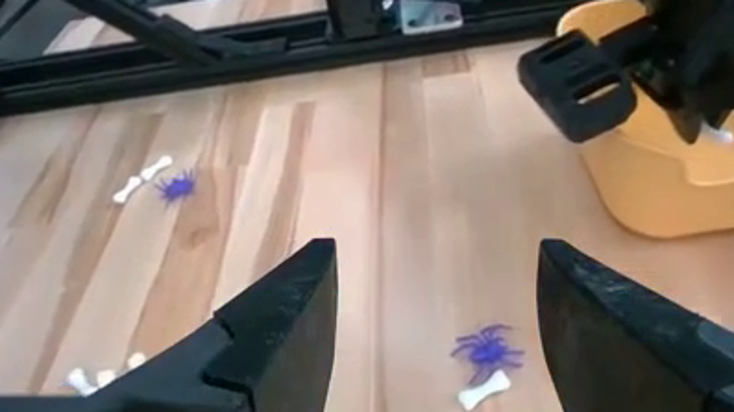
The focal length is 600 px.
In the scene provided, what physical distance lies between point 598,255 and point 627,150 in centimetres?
6.9

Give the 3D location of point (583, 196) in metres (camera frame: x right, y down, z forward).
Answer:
(0.129, -0.006, 0.354)

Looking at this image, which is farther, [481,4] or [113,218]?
[481,4]

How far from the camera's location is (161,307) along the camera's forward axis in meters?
0.358

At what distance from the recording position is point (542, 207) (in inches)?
13.96

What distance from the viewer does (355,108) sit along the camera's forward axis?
46.7cm

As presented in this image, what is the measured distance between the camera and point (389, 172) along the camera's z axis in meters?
0.405

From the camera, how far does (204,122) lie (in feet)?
1.617

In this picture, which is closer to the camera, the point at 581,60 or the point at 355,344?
the point at 581,60

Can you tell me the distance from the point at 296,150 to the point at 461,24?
176 millimetres

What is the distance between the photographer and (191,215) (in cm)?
41.3

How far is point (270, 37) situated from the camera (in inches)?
21.74

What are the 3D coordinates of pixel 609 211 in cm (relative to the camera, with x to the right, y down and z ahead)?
(14.0, 0.3, 34.2)

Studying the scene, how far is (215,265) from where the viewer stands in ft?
1.228

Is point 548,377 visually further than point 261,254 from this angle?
No

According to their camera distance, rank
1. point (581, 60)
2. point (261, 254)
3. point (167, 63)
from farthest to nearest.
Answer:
point (167, 63) > point (261, 254) > point (581, 60)

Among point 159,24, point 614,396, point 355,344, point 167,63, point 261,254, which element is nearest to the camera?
point 614,396

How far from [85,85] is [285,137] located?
21.9cm

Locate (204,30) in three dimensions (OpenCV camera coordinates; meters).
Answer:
(-0.155, -0.168, 0.569)

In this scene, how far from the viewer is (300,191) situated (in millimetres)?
409

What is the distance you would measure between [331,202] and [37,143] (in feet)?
0.961

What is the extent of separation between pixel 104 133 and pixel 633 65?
42.1cm

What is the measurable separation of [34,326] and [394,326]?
8.60 inches
